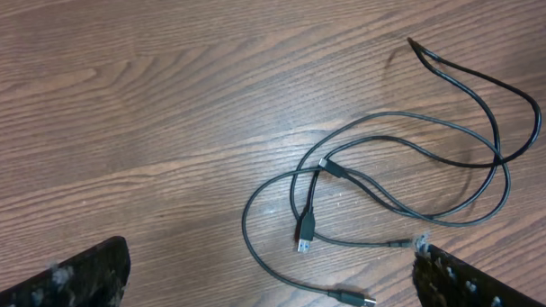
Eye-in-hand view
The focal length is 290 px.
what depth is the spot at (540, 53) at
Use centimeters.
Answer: 37 centimeters.
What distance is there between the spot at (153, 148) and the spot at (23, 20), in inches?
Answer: 8 inches.
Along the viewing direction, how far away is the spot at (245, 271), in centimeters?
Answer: 31 centimeters.
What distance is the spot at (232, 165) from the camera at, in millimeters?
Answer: 324 millimeters.
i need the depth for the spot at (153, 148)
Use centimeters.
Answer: 32 centimeters.
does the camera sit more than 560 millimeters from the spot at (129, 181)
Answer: No.
